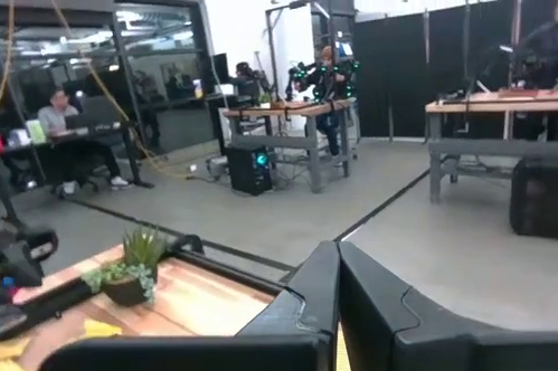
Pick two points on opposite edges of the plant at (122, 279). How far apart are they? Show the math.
Real size ≈ 12.4 cm
Opposite edges: (84, 274), (154, 284)
Size in pixels = √((154 − 84)² + (284 − 274)²) = 71 px
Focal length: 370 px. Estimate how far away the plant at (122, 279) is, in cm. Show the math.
Depth = focal length × real size / size in pixels = 370 × 12.4 / 71 = 64.6 cm
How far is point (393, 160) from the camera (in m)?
4.396
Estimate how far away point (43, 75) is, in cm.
388.0
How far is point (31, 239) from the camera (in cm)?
50.2
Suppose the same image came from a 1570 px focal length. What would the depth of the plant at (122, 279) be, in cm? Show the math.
Depth = focal length × real size / size in pixels = 1570 × 12.4 / 71 = 274.2 cm
